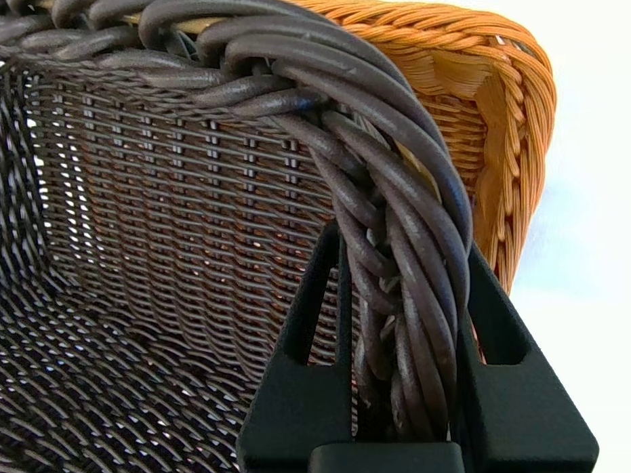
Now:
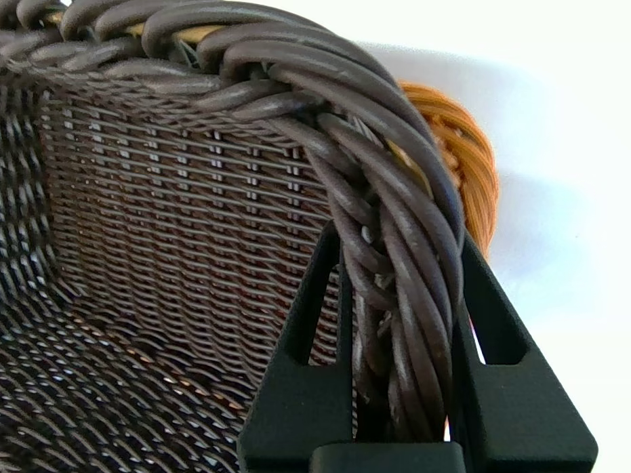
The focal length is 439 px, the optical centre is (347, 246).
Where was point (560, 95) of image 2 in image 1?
[593, 55]
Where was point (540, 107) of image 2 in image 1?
[573, 67]
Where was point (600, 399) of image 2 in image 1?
[617, 352]
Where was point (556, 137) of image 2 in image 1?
[587, 95]
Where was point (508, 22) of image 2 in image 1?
out of view
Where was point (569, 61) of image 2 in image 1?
[603, 22]
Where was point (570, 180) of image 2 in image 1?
[598, 137]
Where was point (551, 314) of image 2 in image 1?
[573, 269]
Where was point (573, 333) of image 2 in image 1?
[593, 287]
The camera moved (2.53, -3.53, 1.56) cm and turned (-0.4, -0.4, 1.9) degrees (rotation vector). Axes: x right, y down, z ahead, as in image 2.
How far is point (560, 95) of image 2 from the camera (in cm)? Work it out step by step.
Match in image 1: (593, 55)
Lens distortion: small
With the camera's turn undone = (593, 55) rotated by (0.4, 0.4, -1.9) degrees = (591, 42)
Parallax in y = 42 - 95 = -53 px
Pixels from centre = 42 - 246 = -204 px
Depth = (focal length * move down - pixels from centre * move ahead) / parallax = (439 * (-3.53) - (-204) * 1.56) / (-53) = (-1549.67 - (-318.24)) / (-53) = -1231.43 / (-53) = 23.2 cm
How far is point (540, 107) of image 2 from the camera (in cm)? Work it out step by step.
Match in image 1: (573, 67)
Lens distortion: small
With the camera's turn undone = (573, 67) rotated by (0.4, 0.4, -1.9) degrees = (571, 55)
Parallax in y = 55 - 107 = -52 px
Pixels from centre = 55 - 246 = -191 px
Depth = (focal length * move down - pixels from centre * move ahead) / parallax = (439 * (-3.53) - (-191) * 1.56) / (-52) = (-1549.67 - (-297.96)) / (-52) = -1251.71 / (-52) = 24.1 cm
